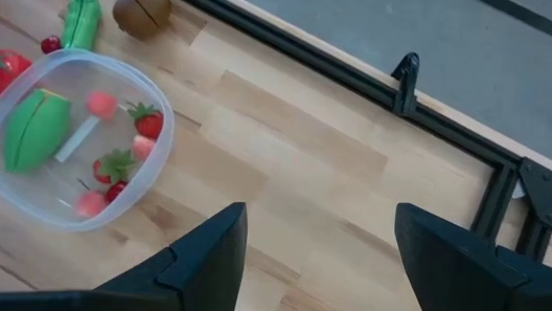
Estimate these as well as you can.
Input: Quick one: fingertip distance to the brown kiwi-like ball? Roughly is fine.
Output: 375 mm
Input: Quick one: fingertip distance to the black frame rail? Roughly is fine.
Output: 371 mm
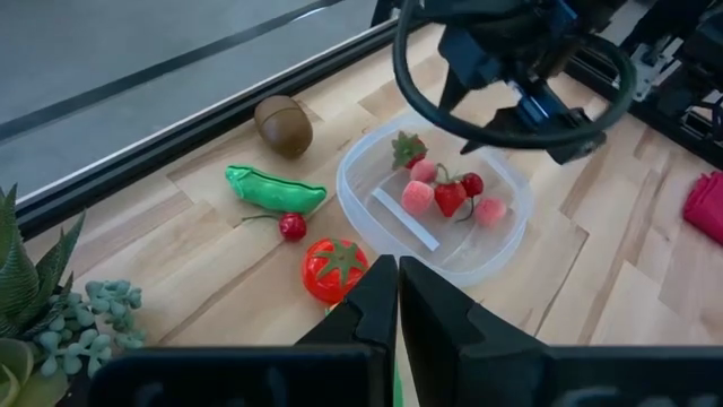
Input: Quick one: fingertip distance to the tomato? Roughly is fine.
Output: 172 mm
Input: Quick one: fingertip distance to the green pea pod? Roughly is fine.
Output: 233 mm
